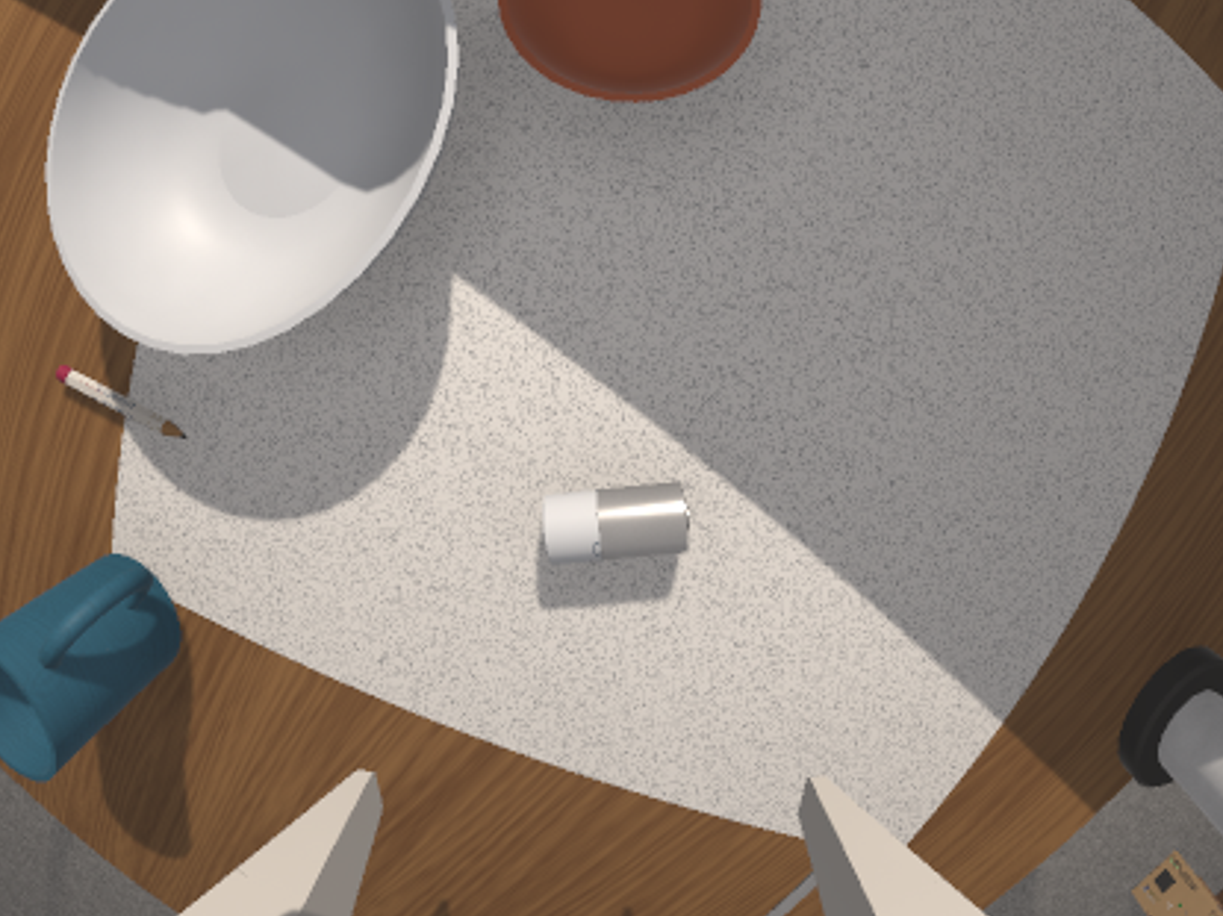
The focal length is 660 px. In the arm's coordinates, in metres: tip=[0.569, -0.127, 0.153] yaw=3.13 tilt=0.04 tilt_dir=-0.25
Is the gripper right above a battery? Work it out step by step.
Battery: at (614, 522)
Going straight down, the gripper lands at: (607, 559)
Error right in the picture ~ 0.003 m
Error up in the picture ~ 0.016 m
Picture right, in the arm's axes = (cos(yaw), sin(yaw)) = (cos(3.13), sin(3.13)) = (-1.000, 0.012)
Picture up, in the arm's axes = (-sin(yaw), cos(yaw)) = (-0.012, -1.000)
Move = error right * picture right + error up * picture up = 0.003 * (-1.000, 0.012) + 0.016 * (-0.012, -1.000) = (-0.003, -0.016) m
Goal = tip + move = (0.569, -0.127) + (-0.003, -0.016) = (0.566, -0.143) m
Distance to move = sqrt((-0.003)**2 + (-0.016)**2) = 0.016 m
Lined up (within 0.02 m)? 0.016 < 0.02, so yes
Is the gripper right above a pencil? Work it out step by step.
Pencil: at (119, 402)
Going straight down, the gripper lands at: (607, 559)
Error right in the picture ~ -0.218 m
Error up in the picture ~ 0.061 m
Picture right, in the arm's axes = (cos(yaw), sin(yaw)) = (cos(3.13), sin(3.13)) = (-1.000, 0.012)
Picture up, in the arm's axes = (-sin(yaw), cos(yaw)) = (-0.012, -1.000)
Move = error right * picture right + error up * picture up = -0.218 * (-1.000, 0.012) + 0.061 * (-0.012, -1.000) = (0.217, -0.064) m
Goal = tip + move = (0.569, -0.127) + (0.217, -0.064) = (0.786, -0.191) m
Distance to move = sqrt(0.217**2 + (-0.064)**2) = 0.226 m
Lined up (within 0.02 m)? 0.226 >= 0.02, so no
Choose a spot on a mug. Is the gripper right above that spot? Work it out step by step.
Mug: at (81, 675)
Going straight down, the gripper lands at: (607, 559)
Error right in the picture ~ -0.213 m
Error up in the picture ~ -0.039 m
Picture right, in the arm's axes = (cos(yaw), sin(yaw)) = (cos(3.13), sin(3.13)) = (-1.000, 0.012)
Picture up, in the arm's axes = (-sin(yaw), cos(yaw)) = (-0.012, -1.000)
Move = error right * picture right + error up * picture up = -0.213 * (-1.000, 0.012) + (-0.039) * (-0.012, -1.000) = (0.213, 0.036) m
Goal = tip + move = (0.569, -0.127) + (0.213, 0.036) = (0.782, -0.091) m
Distance to move = sqrt(0.213**2 + 0.036**2) = 0.216 m
Lined up (within 0.02 m)? 0.216 >= 0.02, so no
